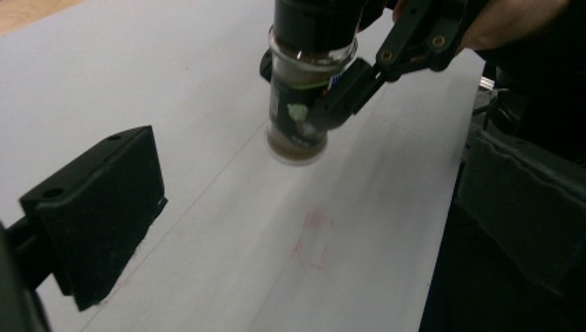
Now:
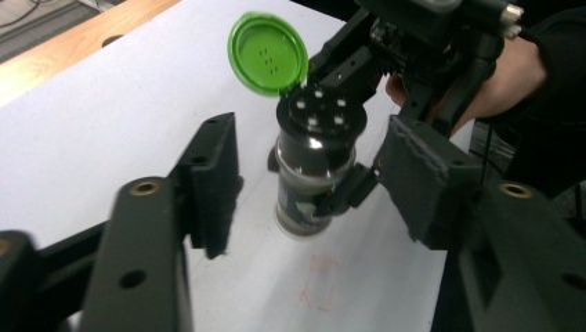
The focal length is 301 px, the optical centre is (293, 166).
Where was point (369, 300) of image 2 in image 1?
[366, 259]
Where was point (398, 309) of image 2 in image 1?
[396, 268]
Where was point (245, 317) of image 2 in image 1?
[231, 270]
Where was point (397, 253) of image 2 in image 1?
[396, 214]
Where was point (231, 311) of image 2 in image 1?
[216, 264]
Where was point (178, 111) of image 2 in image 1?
[168, 64]
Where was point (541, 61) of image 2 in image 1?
out of view
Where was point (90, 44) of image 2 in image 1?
out of view
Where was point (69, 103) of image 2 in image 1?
[50, 49]
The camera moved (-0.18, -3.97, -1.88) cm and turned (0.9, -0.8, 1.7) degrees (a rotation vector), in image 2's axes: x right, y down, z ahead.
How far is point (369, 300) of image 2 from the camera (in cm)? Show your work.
Match in image 1: (366, 259)
Lens distortion: small
Corrected for the turn = (366, 259) rotated by (-0.9, 0.8, -1.7) degrees = (374, 262)
Parallax in y = 262 - 300 = -38 px
Pixels from centre = 262 - 166 = 96 px
Depth = (focal length × move down - pixels from centre × move ahead) / parallax = (301 × (-3.97) - 96 × (-1.88)) / (-38) = (-1194.97 - (-180.48)) / (-38) = -1014.49 / (-38) = 26.7 cm
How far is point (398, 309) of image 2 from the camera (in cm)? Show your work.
Match in image 1: (396, 268)
Lens distortion: small
Corrected for the turn = (396, 268) rotated by (-0.9, 0.8, -1.7) degrees = (404, 271)
Parallax in y = 271 - 309 = -38 px
Pixels from centre = 271 - 166 = 105 px
Depth = (focal length × move down - pixels from centre × move ahead) / parallax = (301 × (-3.97) - 105 × (-1.88)) / (-38) = (-1194.97 - (-197.4)) / (-38) = -997.57 / (-38) = 26.3 cm
